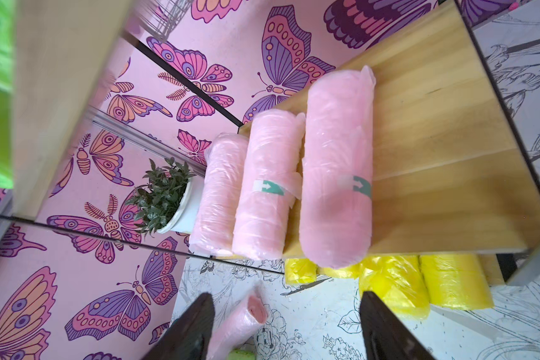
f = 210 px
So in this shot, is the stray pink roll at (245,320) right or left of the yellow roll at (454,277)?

left

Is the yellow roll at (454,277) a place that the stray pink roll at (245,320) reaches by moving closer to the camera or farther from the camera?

closer

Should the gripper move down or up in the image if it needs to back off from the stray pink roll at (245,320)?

up

